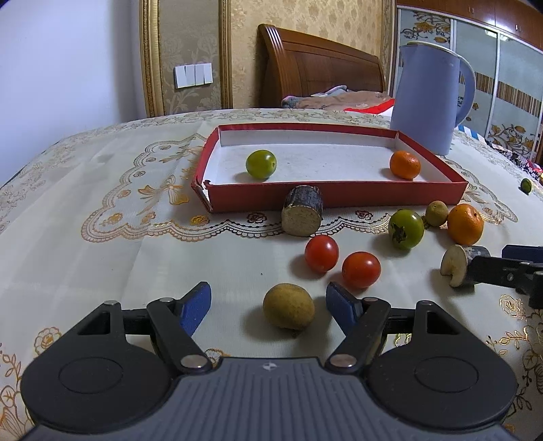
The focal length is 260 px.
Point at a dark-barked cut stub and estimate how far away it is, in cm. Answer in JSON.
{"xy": [302, 215], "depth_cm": 20.4}
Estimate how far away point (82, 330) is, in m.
0.066
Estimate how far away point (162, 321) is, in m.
0.079
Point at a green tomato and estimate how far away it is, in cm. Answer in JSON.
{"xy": [406, 229], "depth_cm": 19.0}
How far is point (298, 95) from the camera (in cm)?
124.2
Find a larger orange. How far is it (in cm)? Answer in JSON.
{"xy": [465, 224], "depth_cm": 19.3}
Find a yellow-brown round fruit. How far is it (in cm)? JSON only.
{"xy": [288, 310], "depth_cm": 13.3}
